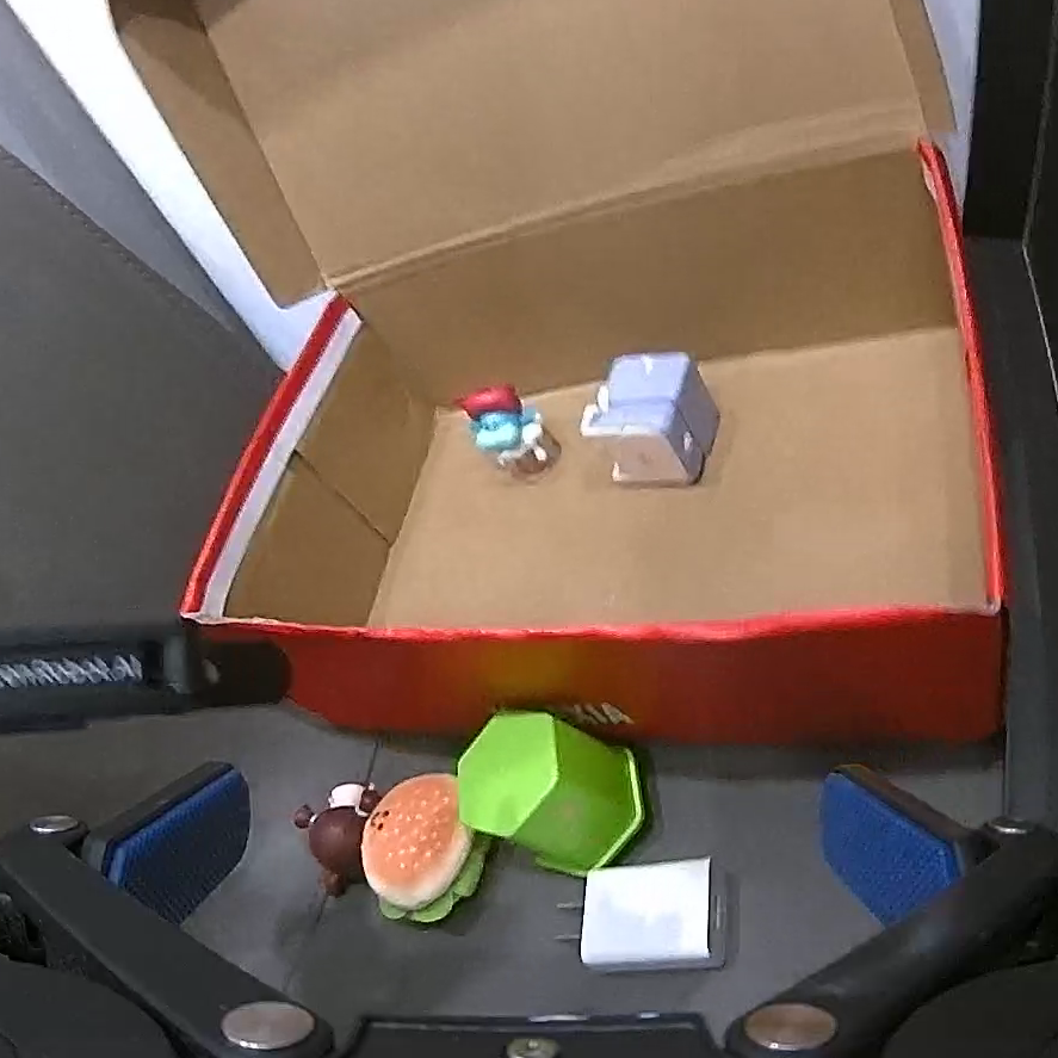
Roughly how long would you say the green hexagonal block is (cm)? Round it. 7cm.
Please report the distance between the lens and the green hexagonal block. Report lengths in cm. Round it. 25cm.
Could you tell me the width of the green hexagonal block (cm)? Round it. 5cm.
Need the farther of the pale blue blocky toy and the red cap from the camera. The red cap.
